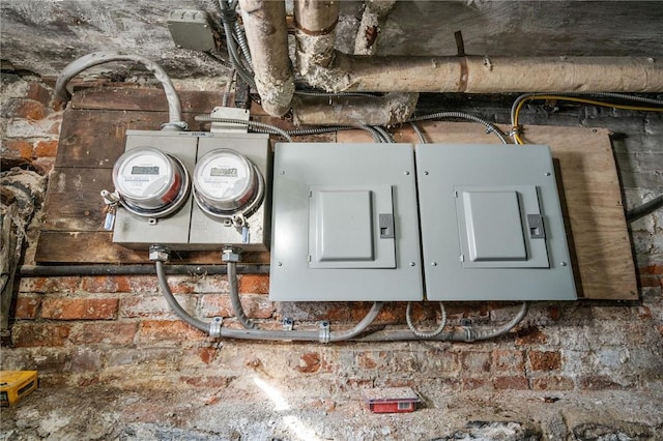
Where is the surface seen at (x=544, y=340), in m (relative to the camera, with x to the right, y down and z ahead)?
(0.64, 0.36, 1.18)

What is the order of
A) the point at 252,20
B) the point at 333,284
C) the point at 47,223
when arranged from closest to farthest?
the point at 252,20 < the point at 333,284 < the point at 47,223

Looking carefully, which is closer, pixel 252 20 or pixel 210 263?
pixel 252 20

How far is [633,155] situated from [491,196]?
717 mm

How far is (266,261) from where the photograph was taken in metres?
1.17

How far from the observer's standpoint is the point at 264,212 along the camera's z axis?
105 centimetres

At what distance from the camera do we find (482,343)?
117 centimetres

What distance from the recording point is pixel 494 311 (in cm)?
120

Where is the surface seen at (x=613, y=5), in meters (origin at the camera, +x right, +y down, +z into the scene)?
(0.76, -0.58, 1.05)

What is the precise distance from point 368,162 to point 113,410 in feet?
2.88

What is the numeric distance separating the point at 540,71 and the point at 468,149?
285 mm

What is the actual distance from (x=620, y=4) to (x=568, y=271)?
2.39 feet

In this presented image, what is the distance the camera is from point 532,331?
3.90 feet

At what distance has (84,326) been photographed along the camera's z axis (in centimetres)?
114

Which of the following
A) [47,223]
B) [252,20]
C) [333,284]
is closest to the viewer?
[252,20]

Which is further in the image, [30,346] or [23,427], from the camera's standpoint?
[30,346]

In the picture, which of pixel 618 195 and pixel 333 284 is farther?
pixel 618 195

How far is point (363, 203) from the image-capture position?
3.37 feet

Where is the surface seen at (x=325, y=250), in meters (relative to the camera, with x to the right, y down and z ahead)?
(-0.01, 0.07, 0.99)

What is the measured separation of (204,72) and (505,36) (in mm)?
960

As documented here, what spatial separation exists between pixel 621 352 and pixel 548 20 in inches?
39.0

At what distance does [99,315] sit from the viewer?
45.1 inches

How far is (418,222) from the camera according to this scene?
41.4 inches
